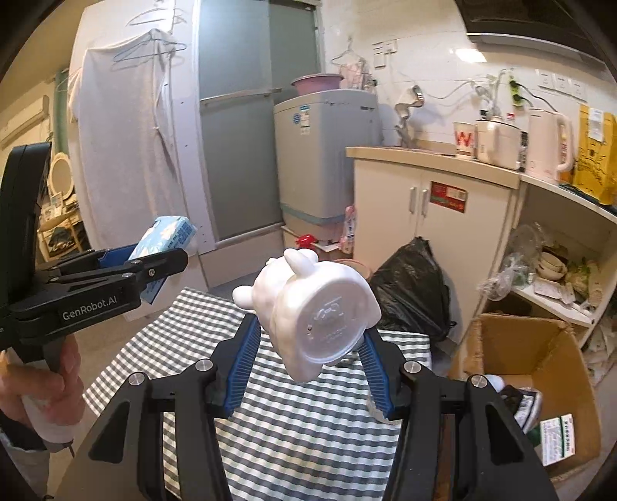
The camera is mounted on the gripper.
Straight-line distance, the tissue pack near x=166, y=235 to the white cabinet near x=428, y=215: 853 millimeters.
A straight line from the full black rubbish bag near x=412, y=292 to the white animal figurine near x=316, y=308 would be 805 millimeters long.
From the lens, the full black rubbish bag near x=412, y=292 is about 796 millimeters away.
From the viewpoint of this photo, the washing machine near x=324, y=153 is 1036 millimeters away.
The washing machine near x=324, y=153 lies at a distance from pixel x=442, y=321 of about 870 millimeters.
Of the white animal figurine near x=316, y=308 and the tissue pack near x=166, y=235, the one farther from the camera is the tissue pack.
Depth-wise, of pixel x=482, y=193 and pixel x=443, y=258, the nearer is pixel x=482, y=193.
